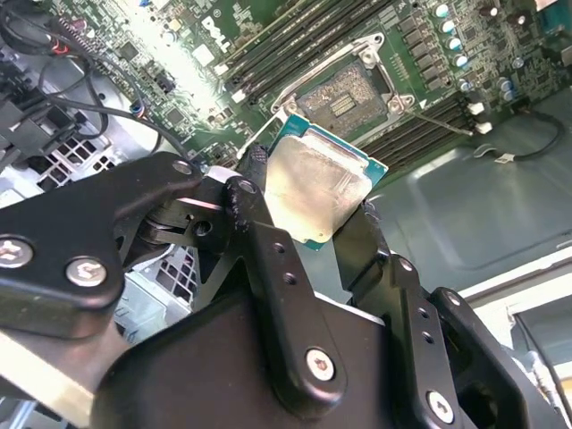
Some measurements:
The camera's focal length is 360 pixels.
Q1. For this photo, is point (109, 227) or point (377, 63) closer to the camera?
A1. point (109, 227)

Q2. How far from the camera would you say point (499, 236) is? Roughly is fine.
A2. roughly 23 cm

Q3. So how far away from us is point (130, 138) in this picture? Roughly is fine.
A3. roughly 33 cm

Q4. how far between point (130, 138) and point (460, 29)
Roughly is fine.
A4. roughly 29 cm

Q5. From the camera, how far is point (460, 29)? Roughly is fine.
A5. roughly 26 cm

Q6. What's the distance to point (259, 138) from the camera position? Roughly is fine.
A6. roughly 31 cm

